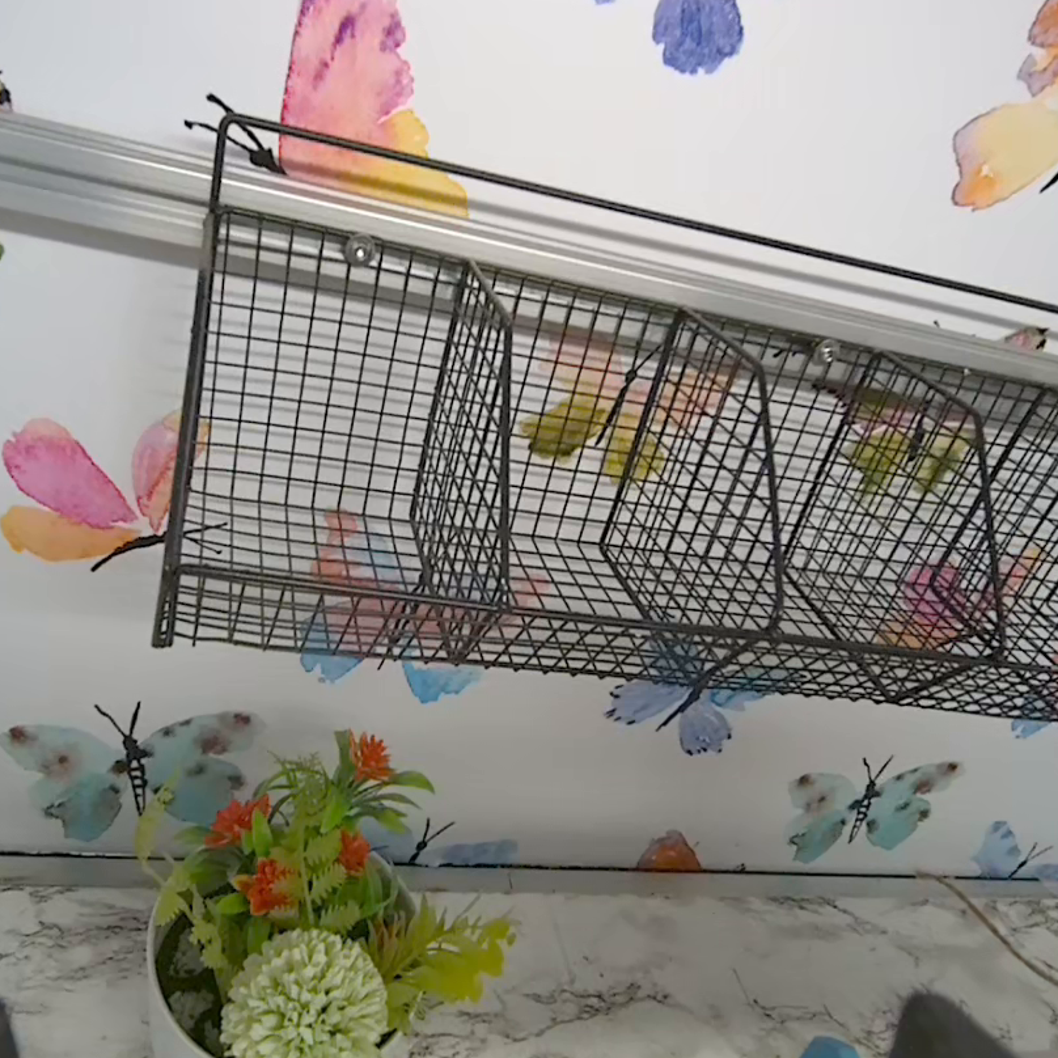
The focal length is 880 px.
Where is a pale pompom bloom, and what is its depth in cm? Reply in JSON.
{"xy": [308, 1011], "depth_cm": 33.4}
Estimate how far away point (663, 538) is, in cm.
51.3
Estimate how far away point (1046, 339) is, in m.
0.506
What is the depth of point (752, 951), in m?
0.626
